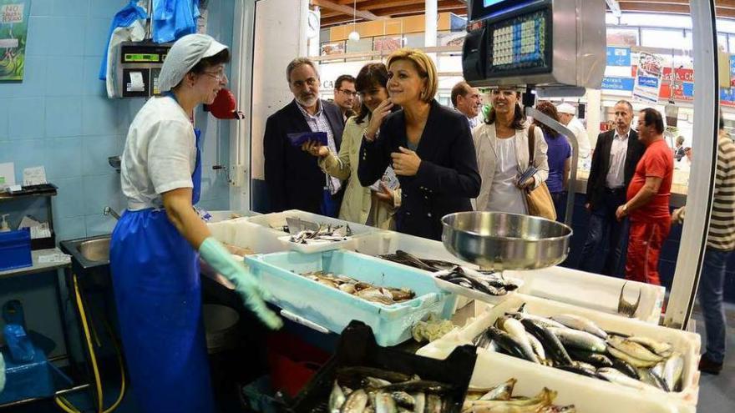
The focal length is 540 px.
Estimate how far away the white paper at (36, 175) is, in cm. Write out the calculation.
Endpoints: (22, 175), (46, 175)
Physical size ≈ 16.2 cm
Size in pixels = 46 − 22 = 24 px
Distance = focal length × physical size / size in pixels = 540 × 16.2 / 24 = 364.5 cm
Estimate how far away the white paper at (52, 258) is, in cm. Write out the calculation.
Endpoints: (37, 259), (70, 257)
Physical size ≈ 21.0 cm
Size in pixels = √((70 − 37)² + (259 − 257)²) = 33 px
Distance = focal length × physical size / size in pixels = 540 × 21.0 / 33 = 343.6 cm
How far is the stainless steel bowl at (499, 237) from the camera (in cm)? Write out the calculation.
Endpoints: (441, 238), (570, 243)
Physical size ≈ 38.1 cm
Size in pixels = √((570 − 441)² + (243 − 238)²) = 129 px
Distance = focal length × physical size / size in pixels = 540 × 38.1 / 129 = 159.5 cm
